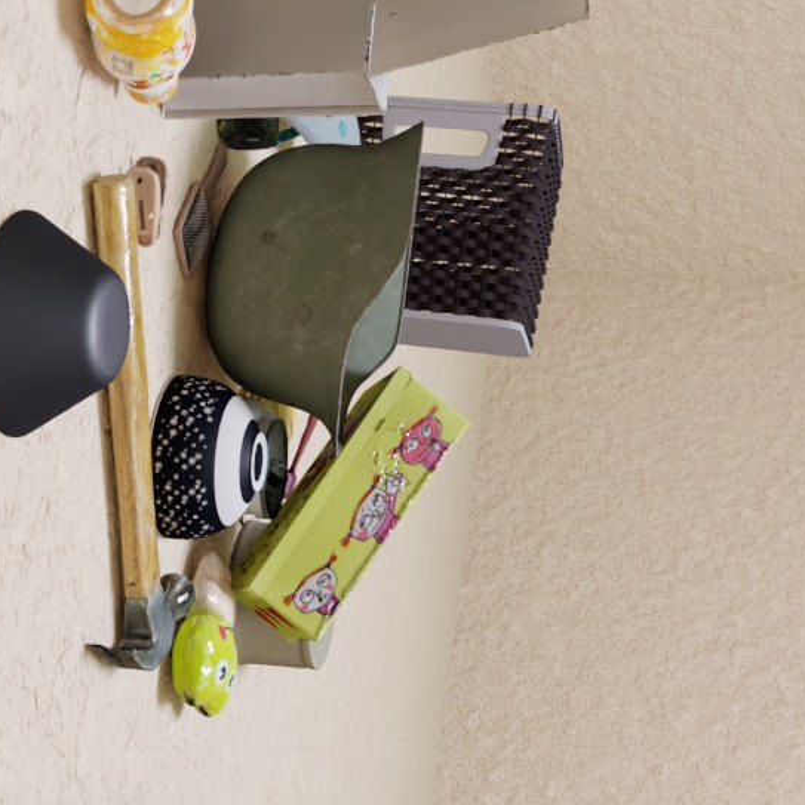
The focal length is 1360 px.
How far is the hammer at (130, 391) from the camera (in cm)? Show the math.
Edge pixels: (139, 166), (142, 669)
Actual size across the line of sight ≈ 32.2 cm
Apparent size = √((142 − 139)² + (669 − 166)²) = 503 px
Distance from the camera = focal length × actual size / apparent size = 1360 × 32.2 / 503 = 87.1 cm
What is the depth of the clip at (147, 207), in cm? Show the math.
Edge pixels: (141, 157), (154, 244)
Actual size across the line of sight ≈ 5.9 cm
Apparent size = √((154 − 141)² + (244 − 157)²) = 88 px
Distance from the camera = focal length × actual size / apparent size = 1360 × 5.9 / 88 = 91.2 cm
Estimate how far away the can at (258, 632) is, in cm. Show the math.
Edge pixels: (265, 519), (275, 666)
Actual size across the line of sight ≈ 13.1 cm
Apparent size = √((275 − 265)² + (666 − 519)²) = 147 px
Distance from the camera = focal length × actual size / apparent size = 1360 × 13.1 / 147 = 121.2 cm
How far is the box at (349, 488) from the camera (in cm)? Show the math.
Edge pixels: (431, 392), (266, 624)
Actual size across the line of sight ≈ 23.3 cm
Apparent size = √((431 − 266)² + (624 − 392)²) = 285 px
Distance from the camera = focal length × actual size / apparent size = 1360 × 23.3 / 285 = 111.2 cm
